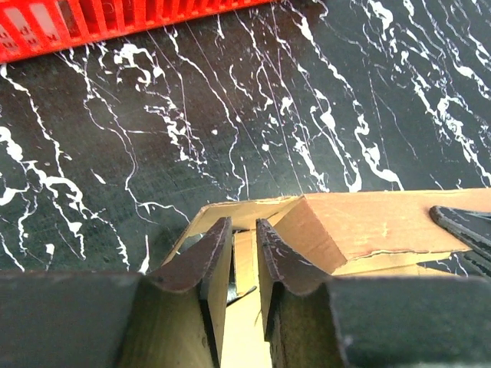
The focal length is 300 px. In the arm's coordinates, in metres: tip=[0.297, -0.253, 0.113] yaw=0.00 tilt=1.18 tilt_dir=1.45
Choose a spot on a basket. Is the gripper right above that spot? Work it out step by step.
Basket: at (36, 27)
Spot straight below the gripper: (206, 245)
Error right in the picture ~ -0.133 m
Error up in the picture ~ 0.136 m
Picture right, in the arm's axes = (cos(yaw), sin(yaw)) = (cos(0.00), sin(0.00)) = (1.000, 0.000)
Picture up, in the arm's axes = (-sin(yaw), cos(yaw)) = (0.000, 1.000)
Move = error right * picture right + error up * picture up = -0.133 * (1.000, 0.000) + 0.136 * (0.000, 1.000) = (-0.133, 0.136) m
Goal = tip + move = (0.297, -0.253) + (-0.133, 0.136) = (0.164, -0.117) m
Length of the move = sqrt((-0.133)**2 + 0.136**2) = 0.190 m
Lined up (within 0.02 m)? 0.190 >= 0.02, so no
